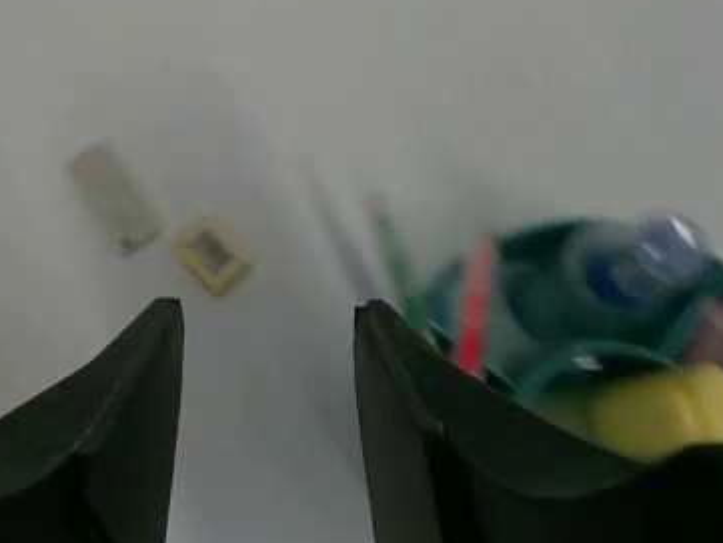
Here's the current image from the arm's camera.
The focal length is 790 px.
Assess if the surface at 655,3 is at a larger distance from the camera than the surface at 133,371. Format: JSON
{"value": true}
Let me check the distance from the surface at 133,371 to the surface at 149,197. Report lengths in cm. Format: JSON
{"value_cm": 28.1}
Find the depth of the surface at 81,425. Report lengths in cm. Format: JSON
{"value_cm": 8.8}
